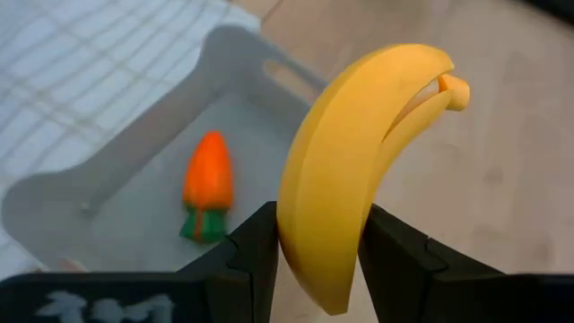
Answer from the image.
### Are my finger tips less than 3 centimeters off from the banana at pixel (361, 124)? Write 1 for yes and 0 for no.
0

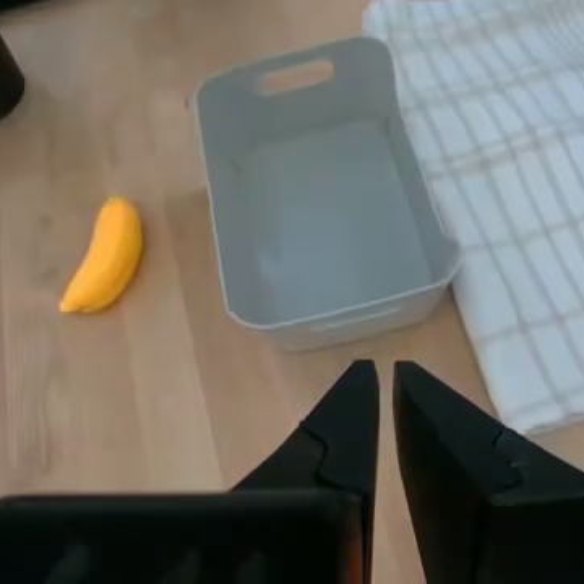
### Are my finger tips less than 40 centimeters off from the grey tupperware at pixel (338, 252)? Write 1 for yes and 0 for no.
1

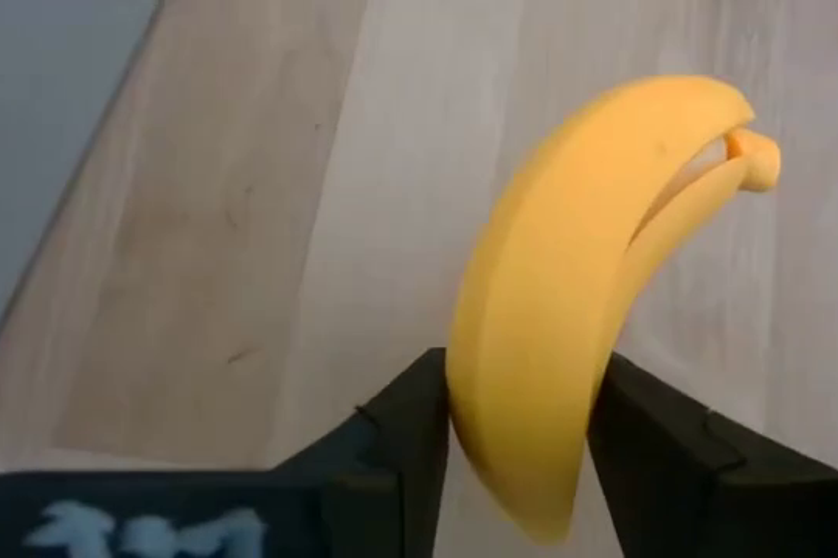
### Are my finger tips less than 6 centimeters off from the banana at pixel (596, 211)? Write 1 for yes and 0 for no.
1

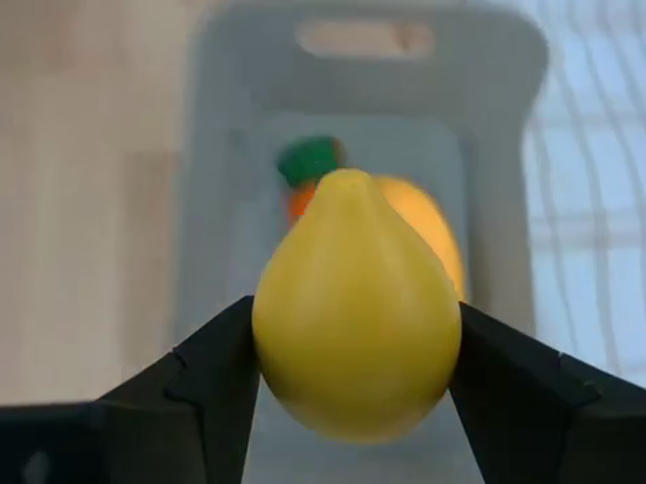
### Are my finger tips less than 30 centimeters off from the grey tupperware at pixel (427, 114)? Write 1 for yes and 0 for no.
1

